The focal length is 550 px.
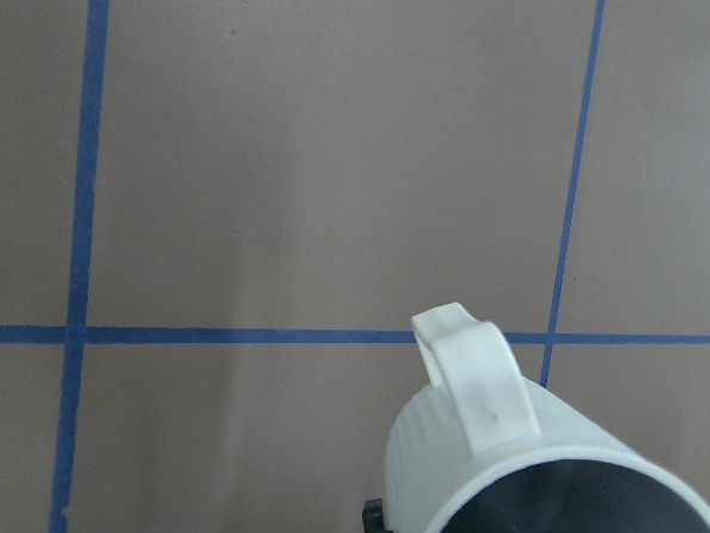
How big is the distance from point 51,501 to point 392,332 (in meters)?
0.241

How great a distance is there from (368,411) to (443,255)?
134 mm

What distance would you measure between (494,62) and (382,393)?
27.6 cm

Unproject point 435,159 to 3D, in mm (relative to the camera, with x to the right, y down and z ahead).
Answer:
(61, -82, 423)

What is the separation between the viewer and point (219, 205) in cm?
34.4

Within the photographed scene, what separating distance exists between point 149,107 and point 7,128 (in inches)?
2.82

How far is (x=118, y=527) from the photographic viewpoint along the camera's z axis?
1.094 feet

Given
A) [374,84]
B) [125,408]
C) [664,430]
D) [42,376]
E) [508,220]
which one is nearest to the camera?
[42,376]

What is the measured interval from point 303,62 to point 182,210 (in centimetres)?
12.5

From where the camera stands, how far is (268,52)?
349 millimetres

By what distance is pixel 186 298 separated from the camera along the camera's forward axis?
34.0cm

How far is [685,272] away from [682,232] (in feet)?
0.156

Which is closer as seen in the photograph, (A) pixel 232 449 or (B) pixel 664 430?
(A) pixel 232 449

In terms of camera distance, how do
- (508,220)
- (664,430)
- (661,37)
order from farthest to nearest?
(664,430)
(661,37)
(508,220)

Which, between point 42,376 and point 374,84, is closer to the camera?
point 42,376

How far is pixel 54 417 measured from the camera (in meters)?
0.310

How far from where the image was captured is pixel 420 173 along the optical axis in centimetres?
41.7

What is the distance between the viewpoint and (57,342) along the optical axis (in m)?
0.307

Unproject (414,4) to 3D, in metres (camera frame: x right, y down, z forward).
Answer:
(0.043, -0.189, 0.398)

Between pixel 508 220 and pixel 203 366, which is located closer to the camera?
pixel 203 366

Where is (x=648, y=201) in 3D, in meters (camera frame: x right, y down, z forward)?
(0.302, -0.067, 0.564)

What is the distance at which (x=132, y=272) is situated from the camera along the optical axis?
0.323 meters

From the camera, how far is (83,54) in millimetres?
299
